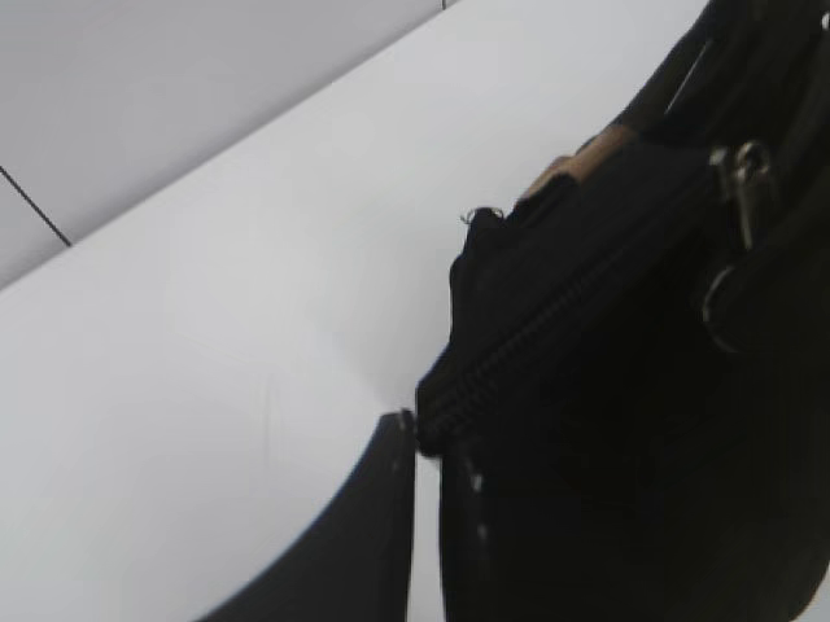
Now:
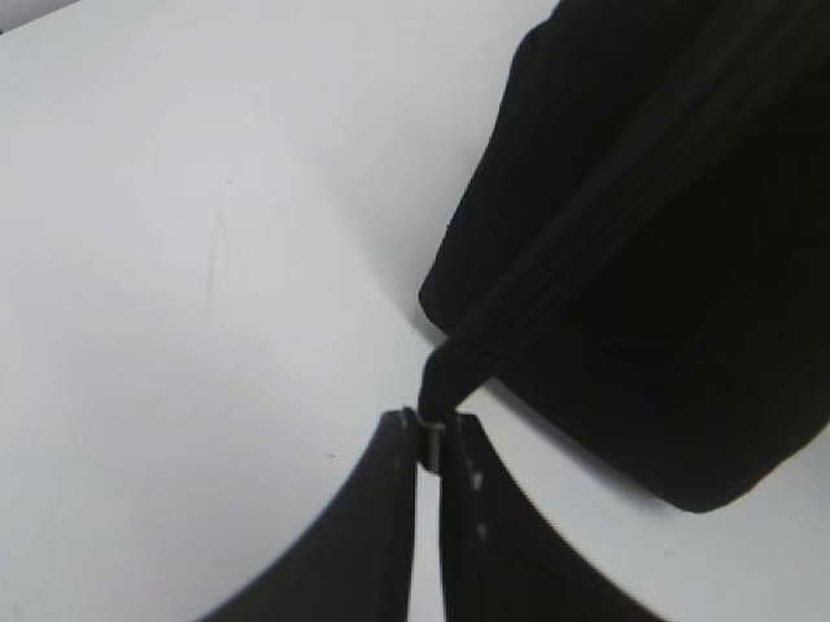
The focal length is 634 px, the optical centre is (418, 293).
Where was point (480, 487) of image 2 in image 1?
on the gripper
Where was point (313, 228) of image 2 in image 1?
[337, 391]
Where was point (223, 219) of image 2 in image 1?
[255, 396]
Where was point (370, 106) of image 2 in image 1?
[376, 269]
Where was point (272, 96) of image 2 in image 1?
[289, 274]
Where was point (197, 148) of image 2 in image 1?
[227, 333]
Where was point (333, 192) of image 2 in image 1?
[352, 353]
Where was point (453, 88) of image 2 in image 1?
[448, 240]
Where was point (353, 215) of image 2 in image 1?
[372, 373]
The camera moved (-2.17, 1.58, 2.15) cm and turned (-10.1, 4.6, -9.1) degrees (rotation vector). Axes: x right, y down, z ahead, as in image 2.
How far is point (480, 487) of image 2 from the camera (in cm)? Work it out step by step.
Same point in image 1: it moves with the camera, so can't triangulate
Depth by eye ≈ 8.9 cm
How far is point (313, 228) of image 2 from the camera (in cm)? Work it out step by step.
Same point in image 1: (337, 391)
Lens distortion: small
Without the rotation = (337, 391) rotated by (10.1, -4.6, 9.1) degrees = (280, 261)
Parallax in x = 280 − 313 = -33 px
Pixels from centre = 280 − 418 = -138 px
Depth = (focal length × move right − pixels from centre × move ahead) ÷ parallax = (634 × (-2.17) − (-138) × 2.15) ÷ (-33) = (-1375.78 − (-296.7)) ÷ (-33) = -1079.08 ÷ (-33) = 32.7 cm
